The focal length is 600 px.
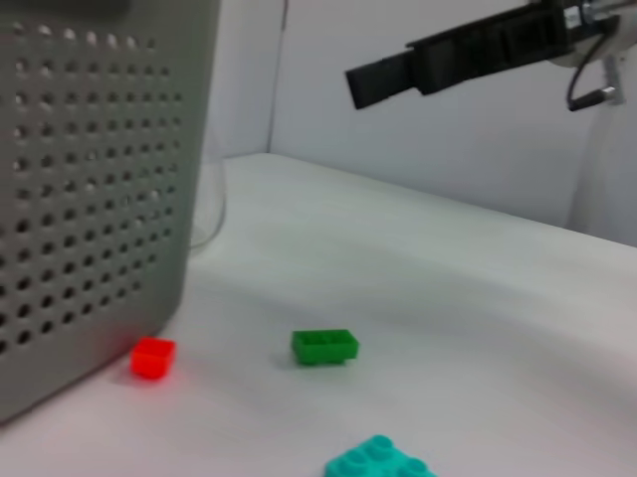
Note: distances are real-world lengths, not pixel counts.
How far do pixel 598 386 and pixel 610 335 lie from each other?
8.4 centimetres

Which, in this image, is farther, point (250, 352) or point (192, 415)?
point (250, 352)

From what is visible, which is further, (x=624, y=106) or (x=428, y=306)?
(x=624, y=106)

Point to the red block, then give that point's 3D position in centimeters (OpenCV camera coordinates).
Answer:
(152, 359), at (-6.9, 5.1, 26.6)

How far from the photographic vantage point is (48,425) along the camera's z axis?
0.232 meters

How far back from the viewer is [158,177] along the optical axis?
261 mm

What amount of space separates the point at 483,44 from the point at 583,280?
0.312 meters

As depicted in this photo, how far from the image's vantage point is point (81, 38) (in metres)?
0.200

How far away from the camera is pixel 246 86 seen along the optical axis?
0.753 m

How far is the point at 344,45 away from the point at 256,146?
173 millimetres

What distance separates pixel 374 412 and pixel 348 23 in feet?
1.979

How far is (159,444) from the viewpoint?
232 mm

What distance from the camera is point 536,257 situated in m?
0.553

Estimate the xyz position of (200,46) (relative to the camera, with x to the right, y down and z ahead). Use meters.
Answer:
(-0.048, -0.085, 0.263)

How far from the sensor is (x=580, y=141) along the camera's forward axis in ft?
2.295

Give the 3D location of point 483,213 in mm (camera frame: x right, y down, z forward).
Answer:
(196, -34, 695)

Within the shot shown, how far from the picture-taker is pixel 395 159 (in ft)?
2.563

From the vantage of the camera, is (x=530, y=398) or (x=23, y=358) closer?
(x=23, y=358)
